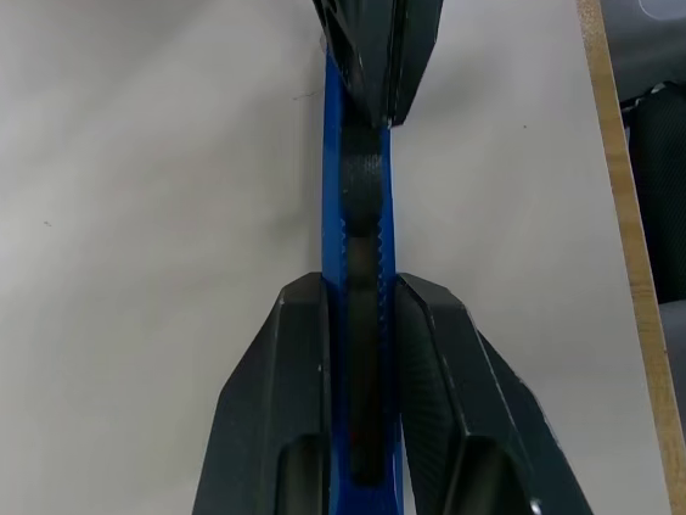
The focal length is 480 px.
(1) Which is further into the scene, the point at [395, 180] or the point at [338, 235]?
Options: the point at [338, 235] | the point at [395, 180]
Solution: the point at [395, 180]
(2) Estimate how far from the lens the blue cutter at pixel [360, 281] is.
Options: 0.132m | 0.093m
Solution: 0.093m
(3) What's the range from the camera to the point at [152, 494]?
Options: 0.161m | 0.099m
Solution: 0.099m
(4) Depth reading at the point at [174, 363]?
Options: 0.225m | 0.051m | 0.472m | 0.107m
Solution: 0.107m
